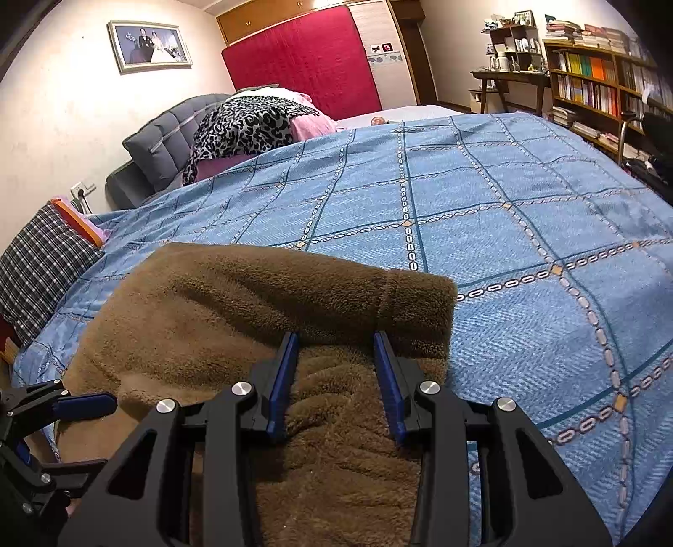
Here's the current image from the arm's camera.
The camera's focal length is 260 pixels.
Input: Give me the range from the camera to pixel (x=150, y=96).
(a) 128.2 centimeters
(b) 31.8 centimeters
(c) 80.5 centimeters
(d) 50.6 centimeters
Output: a
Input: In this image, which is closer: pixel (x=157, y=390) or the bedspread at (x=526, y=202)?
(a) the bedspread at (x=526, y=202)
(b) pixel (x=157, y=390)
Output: b
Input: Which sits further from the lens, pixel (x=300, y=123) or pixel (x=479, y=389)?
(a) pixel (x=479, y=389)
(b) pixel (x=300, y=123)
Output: b
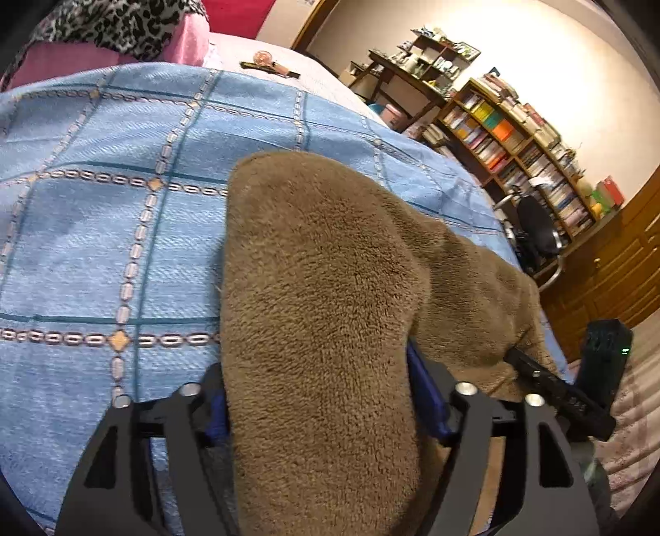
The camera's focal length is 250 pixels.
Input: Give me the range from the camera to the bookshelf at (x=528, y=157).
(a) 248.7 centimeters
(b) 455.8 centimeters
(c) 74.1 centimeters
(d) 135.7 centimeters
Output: d
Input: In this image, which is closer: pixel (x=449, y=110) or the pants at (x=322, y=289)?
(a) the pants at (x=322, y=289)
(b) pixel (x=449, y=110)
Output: a
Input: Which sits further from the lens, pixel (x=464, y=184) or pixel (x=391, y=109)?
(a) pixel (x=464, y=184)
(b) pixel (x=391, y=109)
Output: b
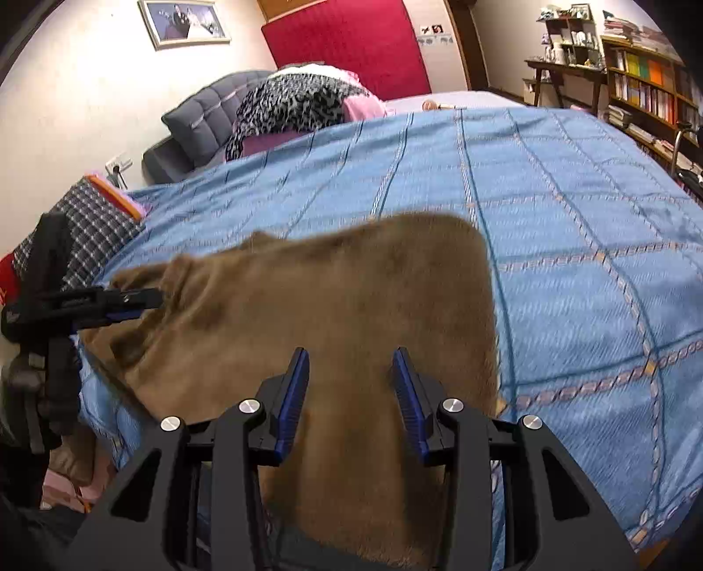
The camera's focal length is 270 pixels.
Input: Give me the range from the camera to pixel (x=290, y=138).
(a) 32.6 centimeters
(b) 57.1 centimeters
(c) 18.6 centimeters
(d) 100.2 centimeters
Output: d
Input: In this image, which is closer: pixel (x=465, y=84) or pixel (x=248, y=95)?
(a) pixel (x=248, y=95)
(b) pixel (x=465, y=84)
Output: a
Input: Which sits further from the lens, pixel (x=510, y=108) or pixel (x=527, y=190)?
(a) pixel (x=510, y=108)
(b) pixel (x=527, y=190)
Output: a
